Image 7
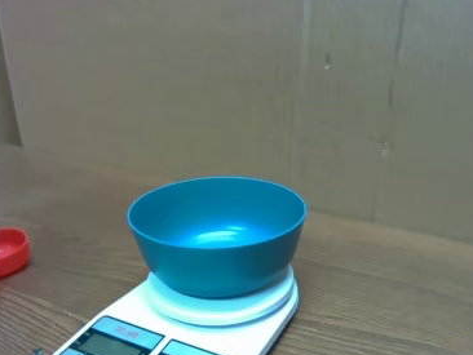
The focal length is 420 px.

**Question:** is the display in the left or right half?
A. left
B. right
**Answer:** A.

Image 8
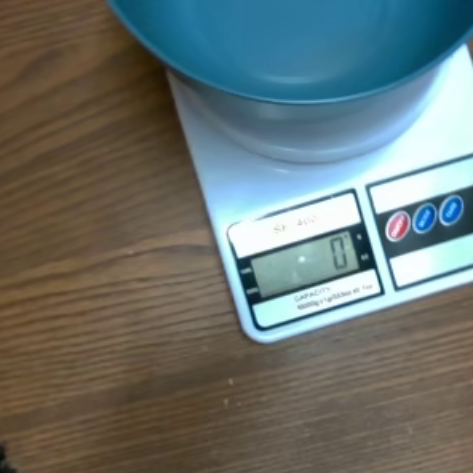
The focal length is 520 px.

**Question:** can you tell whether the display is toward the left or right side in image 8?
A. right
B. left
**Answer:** A.

